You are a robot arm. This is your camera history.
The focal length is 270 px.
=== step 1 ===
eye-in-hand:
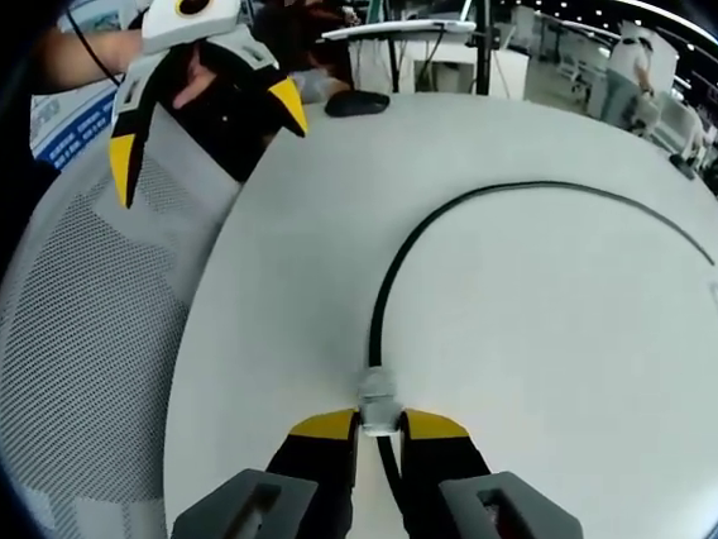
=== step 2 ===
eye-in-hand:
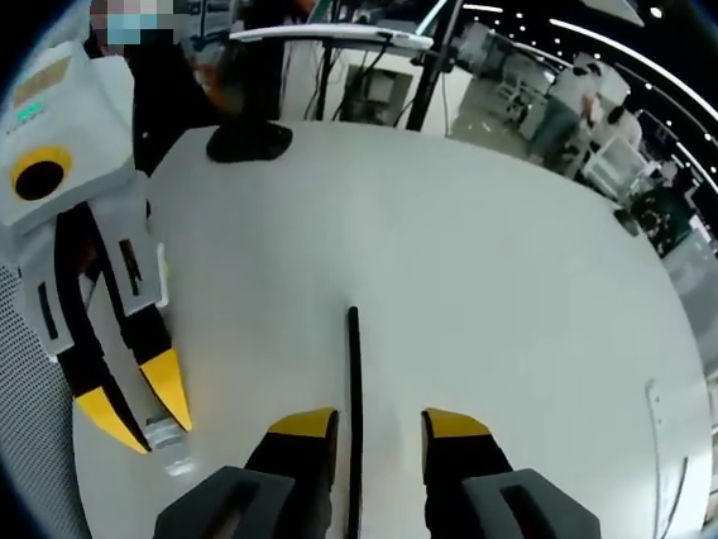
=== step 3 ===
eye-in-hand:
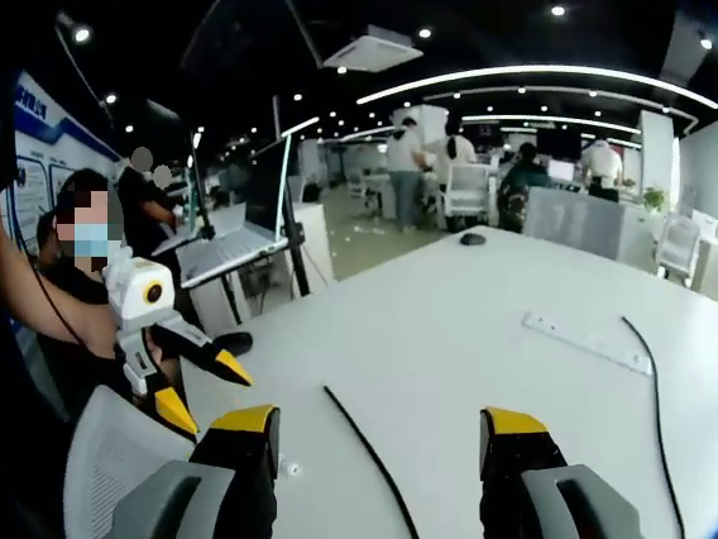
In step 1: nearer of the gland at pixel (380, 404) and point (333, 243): The gland at pixel (380, 404)
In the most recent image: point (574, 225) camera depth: 0.78 metres
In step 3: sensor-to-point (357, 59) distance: 2.61 metres
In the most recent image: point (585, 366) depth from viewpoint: 0.30 metres
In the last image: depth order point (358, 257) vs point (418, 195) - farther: Point (418, 195)
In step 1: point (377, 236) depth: 0.20 metres
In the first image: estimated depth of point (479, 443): 0.10 metres
